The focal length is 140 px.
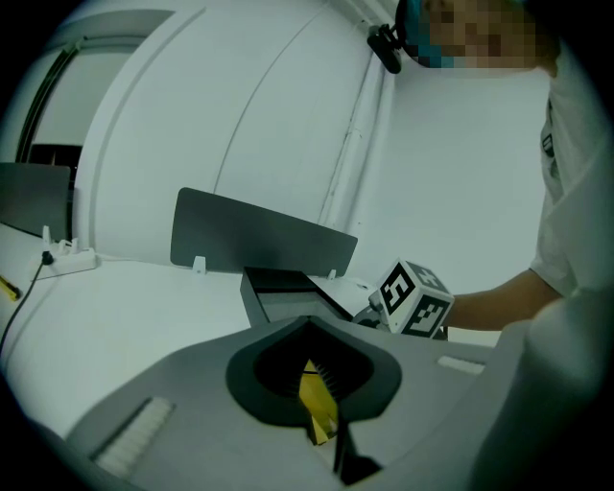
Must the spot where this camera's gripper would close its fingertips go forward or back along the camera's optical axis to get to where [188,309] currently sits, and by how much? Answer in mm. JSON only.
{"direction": "forward", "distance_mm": 143}

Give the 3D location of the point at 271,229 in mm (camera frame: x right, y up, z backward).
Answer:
(-122, 51, -494)

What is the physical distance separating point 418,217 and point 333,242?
1.895 ft

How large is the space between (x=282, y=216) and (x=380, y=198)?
2.603 ft

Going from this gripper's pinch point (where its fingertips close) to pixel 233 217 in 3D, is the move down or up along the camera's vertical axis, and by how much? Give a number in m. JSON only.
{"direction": "up", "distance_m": 0.137}

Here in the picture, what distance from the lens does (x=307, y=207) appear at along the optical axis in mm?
704

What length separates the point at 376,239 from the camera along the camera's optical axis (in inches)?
37.02

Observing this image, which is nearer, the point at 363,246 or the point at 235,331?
the point at 235,331

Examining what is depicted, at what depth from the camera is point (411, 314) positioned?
126mm

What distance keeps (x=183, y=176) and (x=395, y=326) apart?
0.67 m

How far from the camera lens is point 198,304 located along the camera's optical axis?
279 millimetres

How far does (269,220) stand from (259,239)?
7.4cm

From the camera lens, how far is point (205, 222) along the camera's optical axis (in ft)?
1.23

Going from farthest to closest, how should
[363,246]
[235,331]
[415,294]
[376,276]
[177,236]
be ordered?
[363,246] > [376,276] > [177,236] > [235,331] > [415,294]

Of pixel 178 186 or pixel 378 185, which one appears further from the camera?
pixel 378 185

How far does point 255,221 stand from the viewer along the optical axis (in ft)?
1.49

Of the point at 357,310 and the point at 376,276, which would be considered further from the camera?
the point at 376,276

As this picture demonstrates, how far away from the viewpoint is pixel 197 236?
371mm

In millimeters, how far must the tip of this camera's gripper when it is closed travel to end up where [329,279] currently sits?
653

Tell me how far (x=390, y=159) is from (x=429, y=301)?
117.3 cm

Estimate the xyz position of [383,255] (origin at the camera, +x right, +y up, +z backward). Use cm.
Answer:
(50.2, -7.4, -88.9)

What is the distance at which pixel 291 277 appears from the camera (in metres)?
0.43

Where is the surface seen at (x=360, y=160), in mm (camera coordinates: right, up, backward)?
(330, 522, -797)

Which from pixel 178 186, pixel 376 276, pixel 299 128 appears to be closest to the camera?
pixel 178 186

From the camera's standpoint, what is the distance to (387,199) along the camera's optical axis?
914mm

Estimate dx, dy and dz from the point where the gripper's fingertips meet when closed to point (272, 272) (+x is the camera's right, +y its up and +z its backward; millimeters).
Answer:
(-109, -31, -309)

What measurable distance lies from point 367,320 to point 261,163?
61.9 cm
